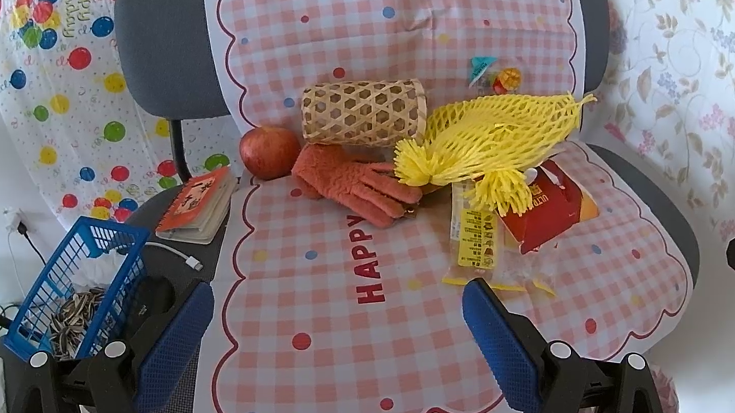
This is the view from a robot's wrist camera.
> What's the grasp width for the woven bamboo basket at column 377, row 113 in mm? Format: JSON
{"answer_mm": 71}
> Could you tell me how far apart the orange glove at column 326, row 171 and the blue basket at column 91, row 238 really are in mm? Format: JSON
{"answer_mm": 277}
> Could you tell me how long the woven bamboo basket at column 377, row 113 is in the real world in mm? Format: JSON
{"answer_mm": 134}
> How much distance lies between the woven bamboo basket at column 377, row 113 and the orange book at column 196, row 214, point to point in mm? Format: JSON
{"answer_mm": 223}
